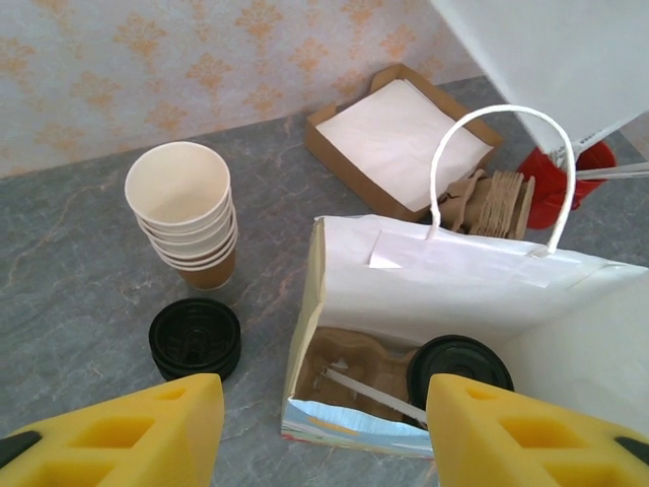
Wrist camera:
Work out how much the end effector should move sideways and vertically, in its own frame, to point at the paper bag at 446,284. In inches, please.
The alignment correction needed for the paper bag at 446,284 in gripper coordinates is 3.6 in to the right and 3.4 in down.
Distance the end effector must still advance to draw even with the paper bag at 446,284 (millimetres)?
About 189 mm, forward only.
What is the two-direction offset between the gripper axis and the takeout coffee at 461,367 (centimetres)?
The alignment correction needed for the takeout coffee at 461,367 in the gripper's own frame is 11.8 cm to the right and 17.2 cm down.
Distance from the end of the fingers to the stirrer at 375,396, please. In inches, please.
The stirrer at 375,396 is 11.7 in away.
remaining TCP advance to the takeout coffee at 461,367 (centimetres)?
Still 19.4 cm.
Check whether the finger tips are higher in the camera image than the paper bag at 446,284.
No.
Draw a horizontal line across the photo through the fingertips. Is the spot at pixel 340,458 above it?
No.
